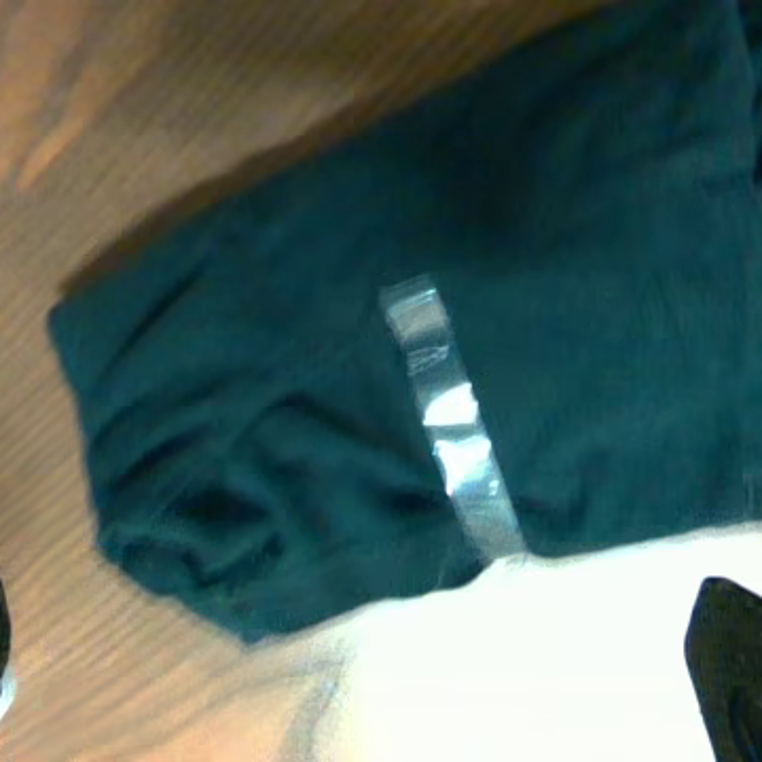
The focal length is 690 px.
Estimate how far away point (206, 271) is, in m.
0.18
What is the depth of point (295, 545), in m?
0.17
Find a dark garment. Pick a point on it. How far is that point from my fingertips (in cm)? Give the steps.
Where the fingertips would meet: pixel (345, 630), depth ≈ 9.5 cm
Dark garment: pixel (638, 193), depth ≈ 14.4 cm
Ahead = object depth − fingertip depth = 14.4 − 9.5 = 4.9 cm
Right of the fingertips ≈ 6.2 cm
Down from the fingertips ≈ -7.4 cm
Distance = √(ahead² + right² + down²) = √(4.9² + 6.2² + (-7.4)²) = 10.8 cm
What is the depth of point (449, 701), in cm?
22.3
